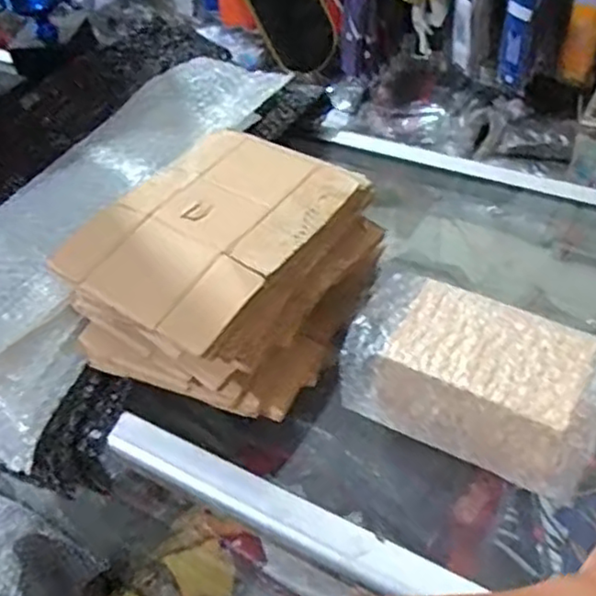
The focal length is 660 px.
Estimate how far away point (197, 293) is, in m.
0.498
